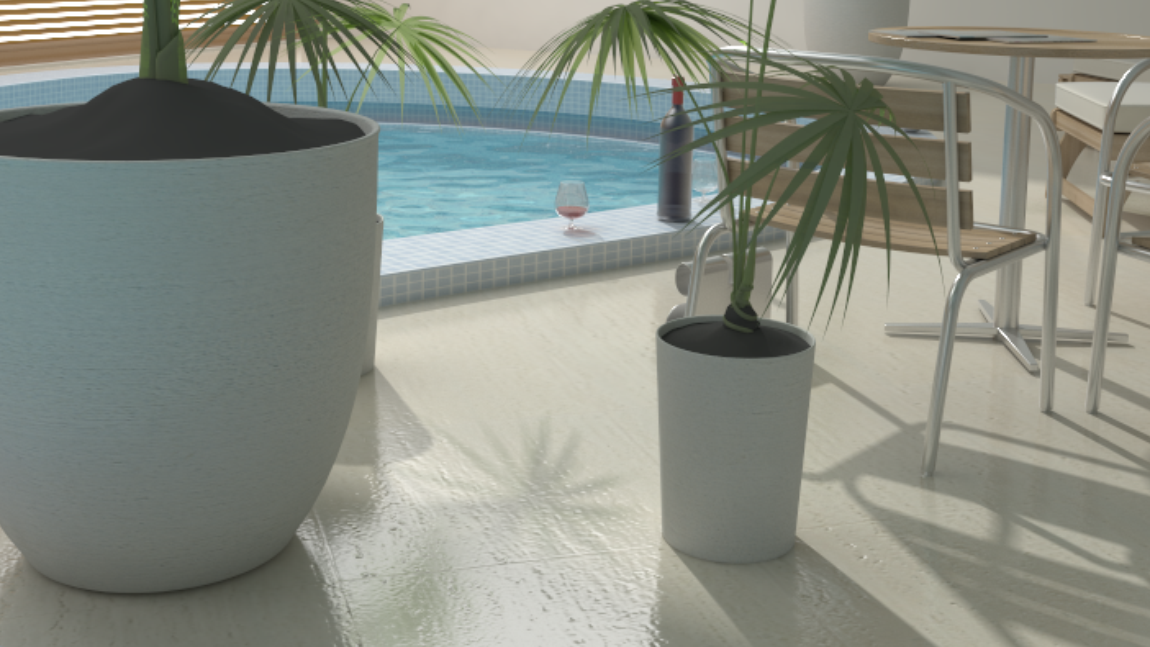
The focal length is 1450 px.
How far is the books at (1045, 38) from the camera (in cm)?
327.9
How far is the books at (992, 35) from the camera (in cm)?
332.7
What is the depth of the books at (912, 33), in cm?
338.2
